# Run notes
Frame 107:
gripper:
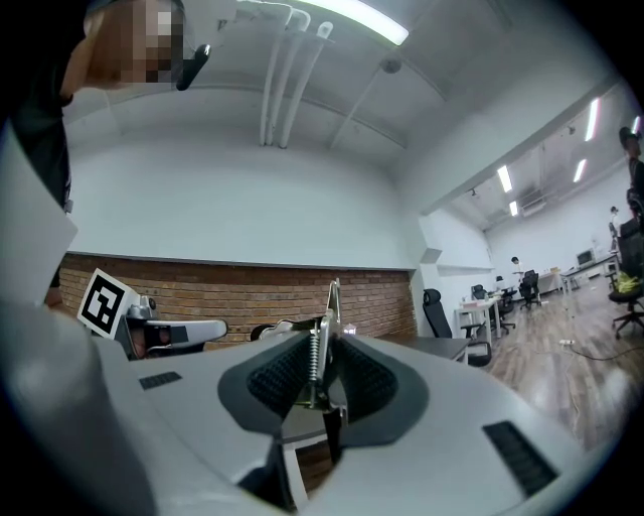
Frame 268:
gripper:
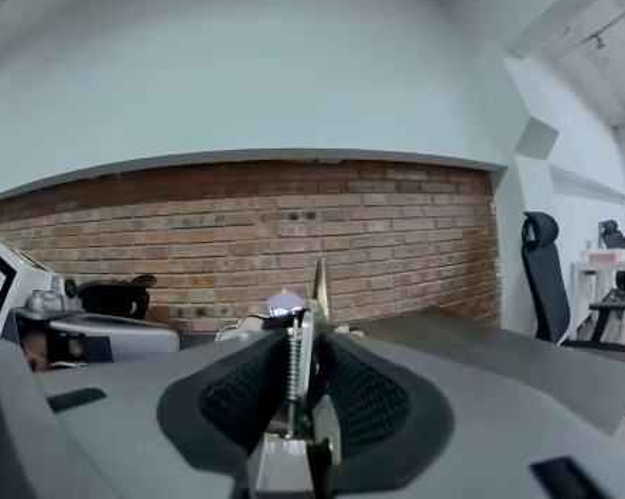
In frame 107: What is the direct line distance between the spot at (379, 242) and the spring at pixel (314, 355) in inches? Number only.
63.7
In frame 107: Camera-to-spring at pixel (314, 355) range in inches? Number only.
3.8
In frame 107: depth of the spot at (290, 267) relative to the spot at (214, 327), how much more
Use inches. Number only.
39.8
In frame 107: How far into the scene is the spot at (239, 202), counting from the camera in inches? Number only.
43.4
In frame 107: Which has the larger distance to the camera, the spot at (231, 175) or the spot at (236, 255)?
spot at (231, 175)
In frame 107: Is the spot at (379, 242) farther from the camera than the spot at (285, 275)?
Yes
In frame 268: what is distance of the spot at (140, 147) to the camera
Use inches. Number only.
24.0
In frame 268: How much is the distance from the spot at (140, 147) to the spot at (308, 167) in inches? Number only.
26.5
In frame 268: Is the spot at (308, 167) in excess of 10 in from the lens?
Yes
